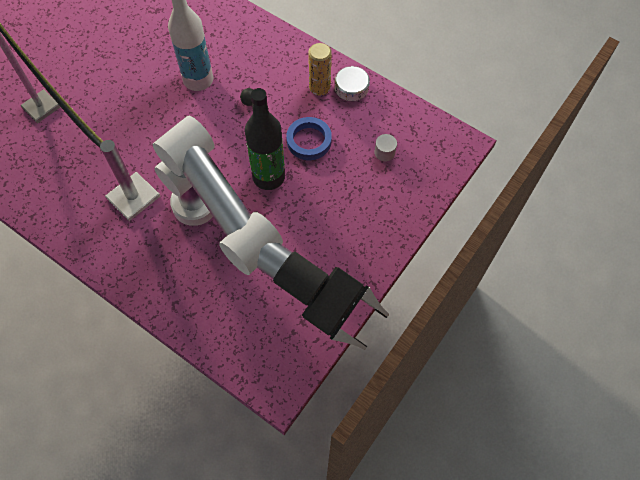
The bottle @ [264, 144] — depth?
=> About 1.38 m
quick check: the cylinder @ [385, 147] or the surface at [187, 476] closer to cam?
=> The cylinder @ [385, 147]
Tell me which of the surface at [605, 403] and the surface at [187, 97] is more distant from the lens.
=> The surface at [605, 403]
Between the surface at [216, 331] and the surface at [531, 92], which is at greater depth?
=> The surface at [531, 92]
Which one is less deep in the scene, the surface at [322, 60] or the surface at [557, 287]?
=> The surface at [322, 60]
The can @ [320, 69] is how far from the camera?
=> About 1.57 m
